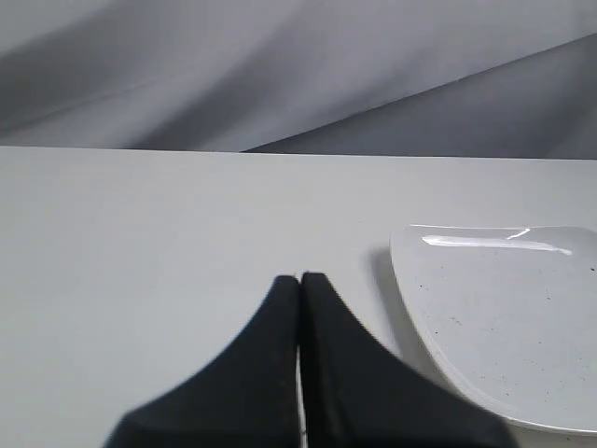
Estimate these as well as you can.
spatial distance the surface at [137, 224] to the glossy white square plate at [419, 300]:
29.9 centimetres
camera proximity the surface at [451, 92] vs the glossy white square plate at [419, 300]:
The glossy white square plate at [419, 300]
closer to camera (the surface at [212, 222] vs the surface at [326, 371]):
The surface at [326, 371]
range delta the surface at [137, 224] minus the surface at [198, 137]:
-29.8 centimetres
